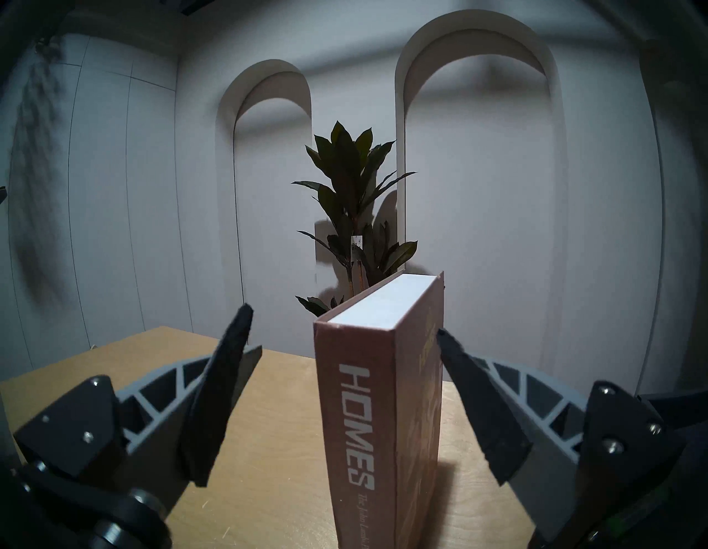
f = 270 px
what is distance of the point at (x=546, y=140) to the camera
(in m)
1.2 metres
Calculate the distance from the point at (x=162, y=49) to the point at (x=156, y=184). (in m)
1.1 metres
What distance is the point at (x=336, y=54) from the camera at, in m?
1.4 metres
